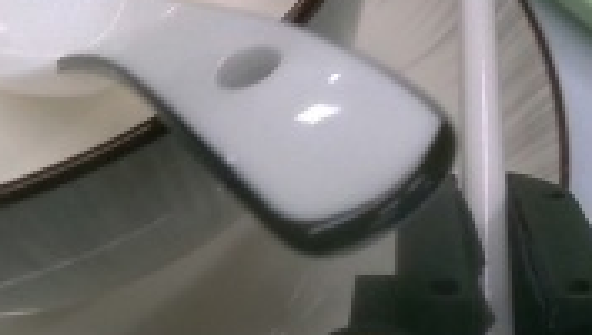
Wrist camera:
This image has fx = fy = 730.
What's the distance from my viewpoint to pixel (15, 95)?
[a] 146 millimetres [b] 212 millimetres
-> [a]
Estimate the camera's range to pixel (262, 75).
[a] 67 millimetres [b] 35 millimetres [c] 19 millimetres [d] 125 millimetres
-> [a]
Estimate how far from the lens pixel (469, 266) is.
[a] 54 millimetres [b] 82 millimetres
-> [b]
Which is the far one, pixel (503, 249) or pixel (18, 105)?
[a] pixel (18, 105) [b] pixel (503, 249)
-> [a]
Pixel (78, 88) or pixel (426, 306), farther from camera?
[a] pixel (78, 88) [b] pixel (426, 306)
-> [a]
How much is the distance from pixel (503, 249) to pixel (15, 95)?
[a] 276 millimetres [b] 98 millimetres [c] 196 millimetres [d] 139 millimetres
-> [b]
